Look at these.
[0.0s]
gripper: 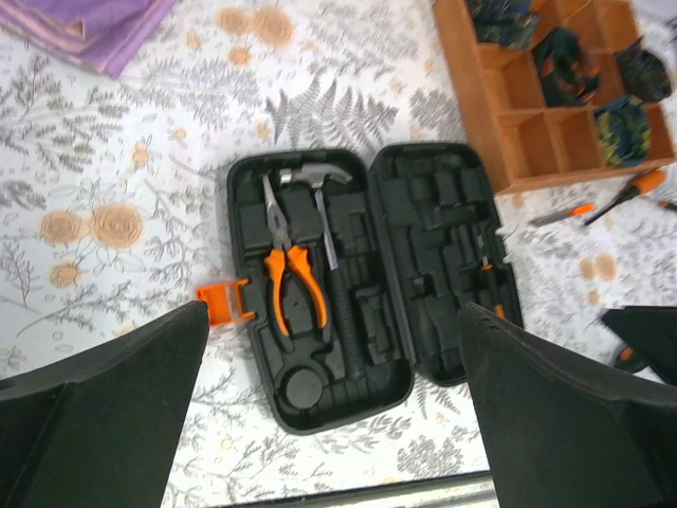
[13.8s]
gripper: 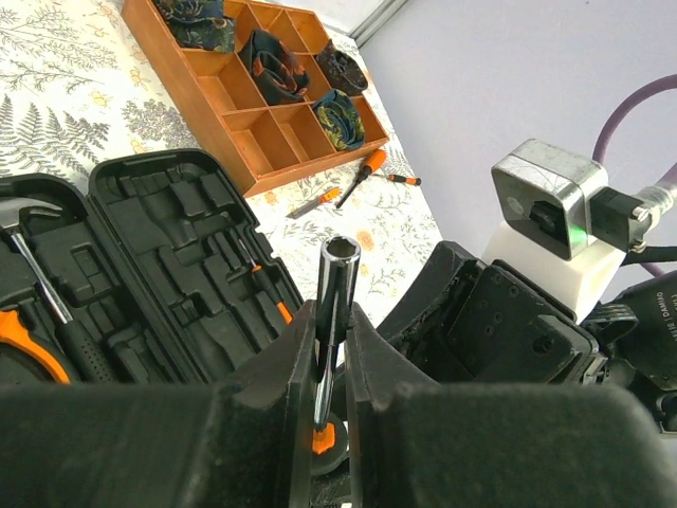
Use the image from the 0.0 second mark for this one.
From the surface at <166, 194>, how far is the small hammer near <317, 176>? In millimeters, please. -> 139
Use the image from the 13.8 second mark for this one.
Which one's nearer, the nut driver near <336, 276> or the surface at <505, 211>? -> nut driver near <336, 276>
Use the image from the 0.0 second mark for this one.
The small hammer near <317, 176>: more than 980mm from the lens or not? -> No
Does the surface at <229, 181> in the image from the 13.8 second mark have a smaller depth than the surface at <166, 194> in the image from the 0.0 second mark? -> No
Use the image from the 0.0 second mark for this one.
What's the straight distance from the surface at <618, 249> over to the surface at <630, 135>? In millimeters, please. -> 158
